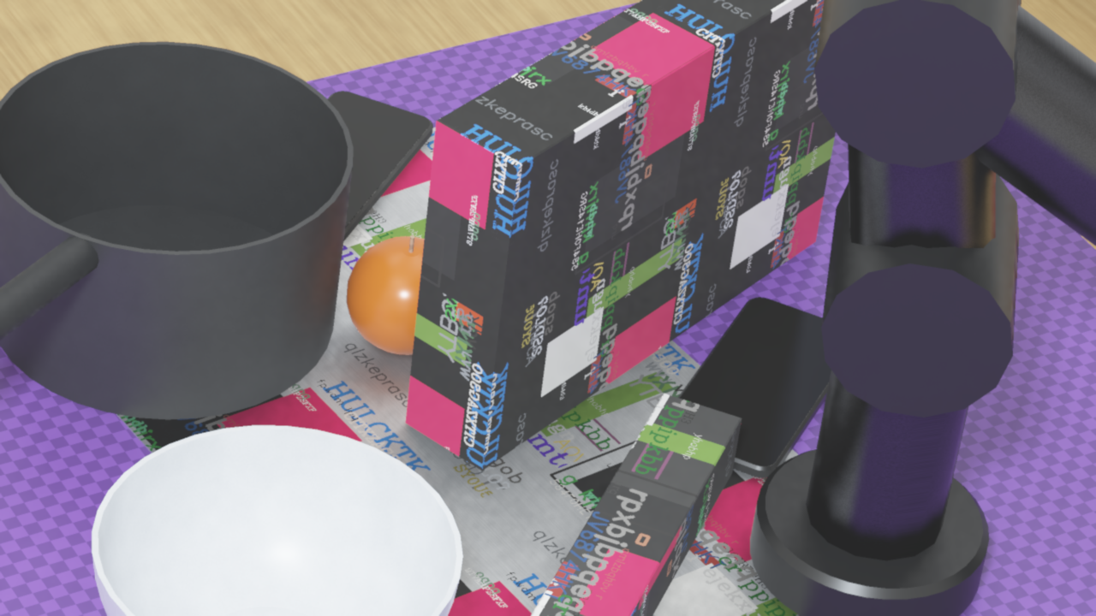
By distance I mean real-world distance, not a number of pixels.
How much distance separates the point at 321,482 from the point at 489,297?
0.437 ft

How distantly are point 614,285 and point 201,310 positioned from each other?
0.749ft

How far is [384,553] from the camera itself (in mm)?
1905

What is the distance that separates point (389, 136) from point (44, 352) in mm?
312

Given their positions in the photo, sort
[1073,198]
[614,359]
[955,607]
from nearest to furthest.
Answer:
[1073,198] → [955,607] → [614,359]

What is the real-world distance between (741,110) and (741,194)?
67mm

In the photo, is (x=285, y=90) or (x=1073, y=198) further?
(x=285, y=90)

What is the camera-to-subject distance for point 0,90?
3580 mm

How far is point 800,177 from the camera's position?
2.16m

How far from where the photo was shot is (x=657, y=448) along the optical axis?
6.507 ft

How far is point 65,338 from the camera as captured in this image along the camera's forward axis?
78.85 inches

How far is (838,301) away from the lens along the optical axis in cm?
182.3

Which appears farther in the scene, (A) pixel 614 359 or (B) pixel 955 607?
(A) pixel 614 359

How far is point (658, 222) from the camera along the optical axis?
204.3 cm

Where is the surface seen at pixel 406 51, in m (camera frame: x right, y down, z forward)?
(-0.141, -0.255, 3.704)

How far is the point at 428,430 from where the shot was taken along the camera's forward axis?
6.662 feet

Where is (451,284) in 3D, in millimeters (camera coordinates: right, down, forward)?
(-51, -12, 1965)
